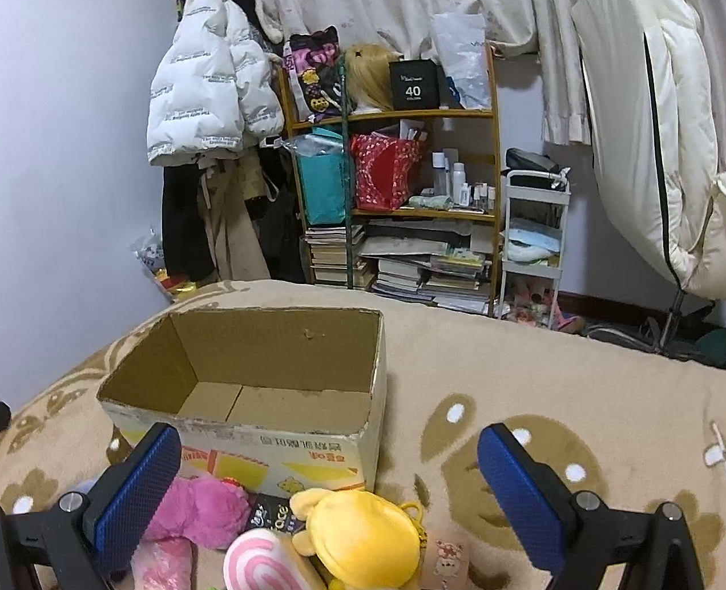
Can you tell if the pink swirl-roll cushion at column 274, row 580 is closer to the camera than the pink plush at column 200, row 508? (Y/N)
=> Y
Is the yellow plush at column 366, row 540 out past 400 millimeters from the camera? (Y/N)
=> N
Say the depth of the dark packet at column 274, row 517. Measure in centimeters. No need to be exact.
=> 24
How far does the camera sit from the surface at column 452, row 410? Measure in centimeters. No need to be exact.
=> 35
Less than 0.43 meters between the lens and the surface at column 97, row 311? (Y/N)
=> N
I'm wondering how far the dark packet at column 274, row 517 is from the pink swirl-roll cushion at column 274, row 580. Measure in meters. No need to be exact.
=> 0.08
